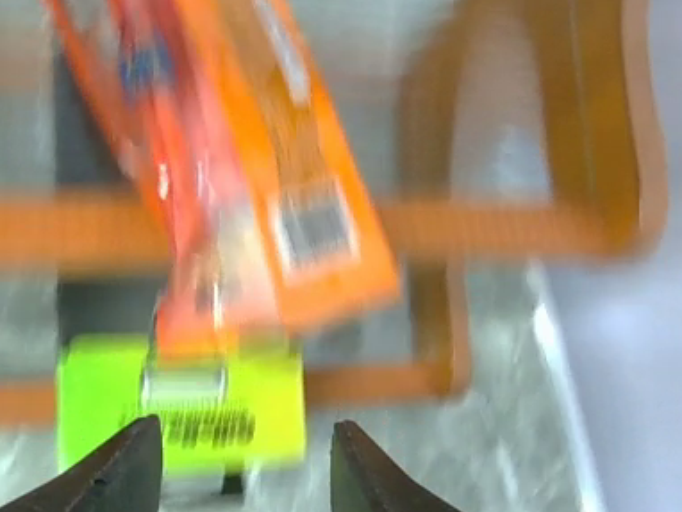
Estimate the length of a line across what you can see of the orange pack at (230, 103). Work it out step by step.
Real size ≈ 6.3 cm
Edge pixels: (112, 145), (316, 73)
Size in pixels = sqrt((316 - 112)^2 + (145 - 73)^2) = 216 px
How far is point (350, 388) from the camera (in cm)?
35.5
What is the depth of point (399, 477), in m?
0.108
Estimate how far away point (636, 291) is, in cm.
38.8
